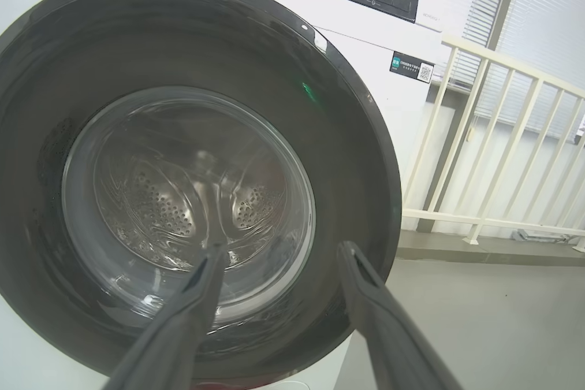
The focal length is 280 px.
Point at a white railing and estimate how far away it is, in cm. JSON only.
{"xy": [576, 223], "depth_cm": 196.4}
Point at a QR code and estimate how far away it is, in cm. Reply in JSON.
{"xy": [425, 68], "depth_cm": 37.4}
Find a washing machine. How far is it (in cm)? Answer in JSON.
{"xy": [153, 127], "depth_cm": 34.3}
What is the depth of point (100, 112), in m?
0.302
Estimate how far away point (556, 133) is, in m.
1.666
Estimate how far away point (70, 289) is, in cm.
34.7
